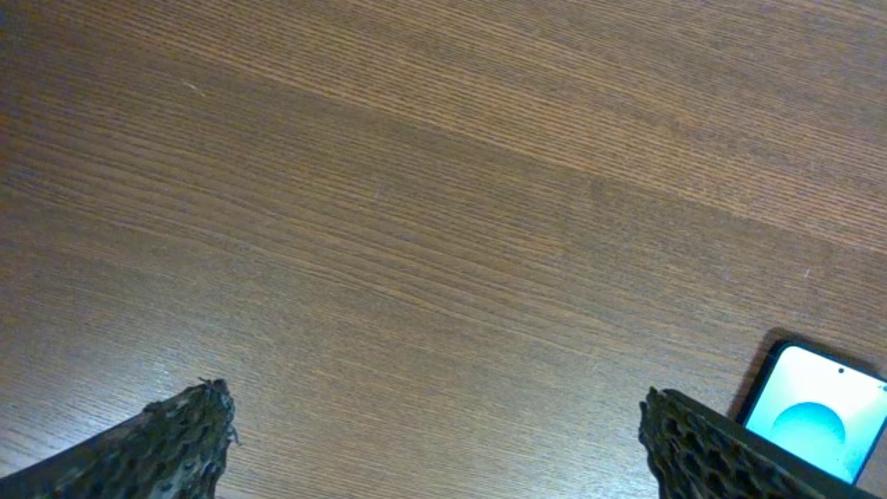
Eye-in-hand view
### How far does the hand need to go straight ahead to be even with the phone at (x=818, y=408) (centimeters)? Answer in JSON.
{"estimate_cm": 12.7}

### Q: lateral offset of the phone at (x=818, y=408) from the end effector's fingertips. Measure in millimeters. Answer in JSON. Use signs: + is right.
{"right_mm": 224}

